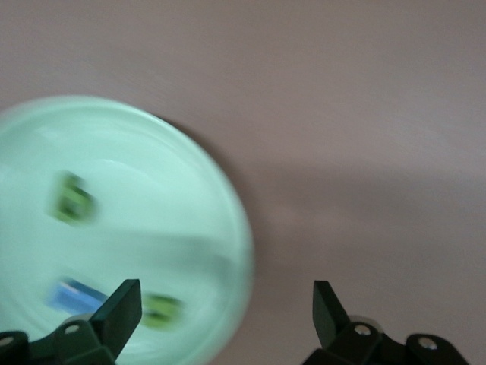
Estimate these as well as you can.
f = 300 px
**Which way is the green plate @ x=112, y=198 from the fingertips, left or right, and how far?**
8.4 centimetres left

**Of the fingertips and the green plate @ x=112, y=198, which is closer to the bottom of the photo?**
the fingertips

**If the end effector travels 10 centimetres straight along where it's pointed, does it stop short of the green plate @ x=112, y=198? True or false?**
false

